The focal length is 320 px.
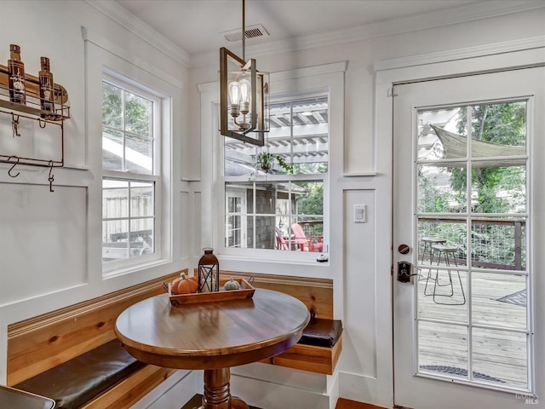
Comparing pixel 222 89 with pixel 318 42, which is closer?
pixel 222 89

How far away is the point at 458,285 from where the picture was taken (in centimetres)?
212

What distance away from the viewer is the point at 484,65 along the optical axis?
6.64 feet

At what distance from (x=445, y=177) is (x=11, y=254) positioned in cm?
251

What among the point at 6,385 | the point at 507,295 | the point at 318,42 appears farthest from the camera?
the point at 318,42

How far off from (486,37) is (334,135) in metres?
1.10

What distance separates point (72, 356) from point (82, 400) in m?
0.44

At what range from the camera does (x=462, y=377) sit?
2082 millimetres

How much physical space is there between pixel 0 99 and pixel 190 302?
1.31 meters

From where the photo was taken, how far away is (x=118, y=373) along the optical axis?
1.63 meters

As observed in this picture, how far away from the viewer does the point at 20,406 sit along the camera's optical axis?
0.95 meters

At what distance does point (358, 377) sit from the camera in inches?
90.4

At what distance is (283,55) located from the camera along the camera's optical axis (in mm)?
2512

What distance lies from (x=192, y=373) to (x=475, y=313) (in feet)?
6.77

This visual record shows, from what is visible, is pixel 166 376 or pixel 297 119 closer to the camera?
pixel 166 376

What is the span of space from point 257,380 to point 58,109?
2134 mm

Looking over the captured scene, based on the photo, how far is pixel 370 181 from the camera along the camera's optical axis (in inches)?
89.4

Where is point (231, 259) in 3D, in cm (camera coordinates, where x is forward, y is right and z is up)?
(266, -34, -46)

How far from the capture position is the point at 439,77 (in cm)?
213

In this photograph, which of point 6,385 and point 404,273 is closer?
point 6,385

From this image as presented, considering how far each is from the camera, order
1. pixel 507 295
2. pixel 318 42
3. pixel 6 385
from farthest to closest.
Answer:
1. pixel 318 42
2. pixel 507 295
3. pixel 6 385

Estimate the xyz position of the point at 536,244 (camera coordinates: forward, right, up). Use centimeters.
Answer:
(194, 159, -24)

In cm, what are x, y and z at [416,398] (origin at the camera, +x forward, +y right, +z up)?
(218, 98, -131)
